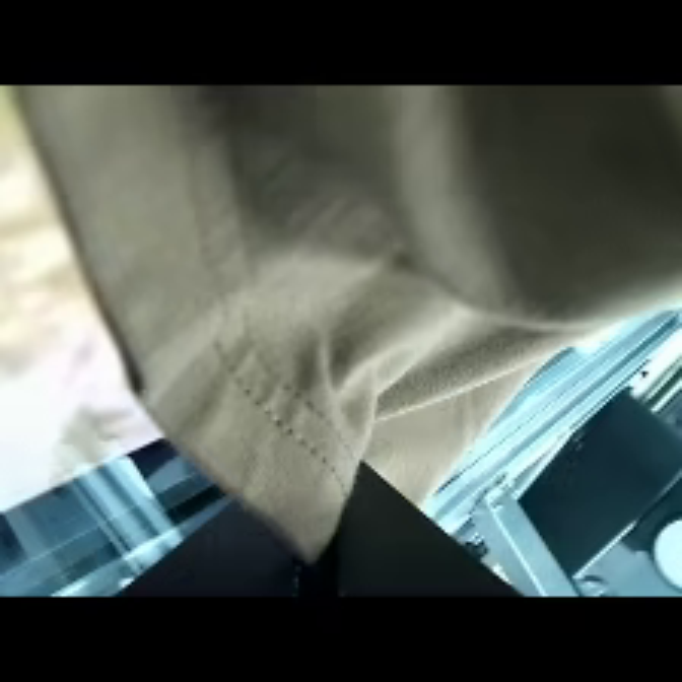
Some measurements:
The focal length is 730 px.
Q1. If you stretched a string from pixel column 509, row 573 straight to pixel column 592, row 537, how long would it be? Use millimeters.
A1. I get 173 millimeters.

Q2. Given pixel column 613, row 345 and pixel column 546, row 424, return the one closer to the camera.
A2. Pixel column 546, row 424.

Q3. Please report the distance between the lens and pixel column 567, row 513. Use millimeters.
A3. Roughly 557 millimeters.

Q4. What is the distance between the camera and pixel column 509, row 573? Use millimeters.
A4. 403 millimeters, roughly.

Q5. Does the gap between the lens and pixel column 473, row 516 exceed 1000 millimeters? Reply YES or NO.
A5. NO

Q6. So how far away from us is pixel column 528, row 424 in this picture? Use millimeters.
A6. About 470 millimeters.

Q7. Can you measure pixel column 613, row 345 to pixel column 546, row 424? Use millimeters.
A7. ~137 millimeters

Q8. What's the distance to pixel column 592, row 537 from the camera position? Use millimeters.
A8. 545 millimeters.

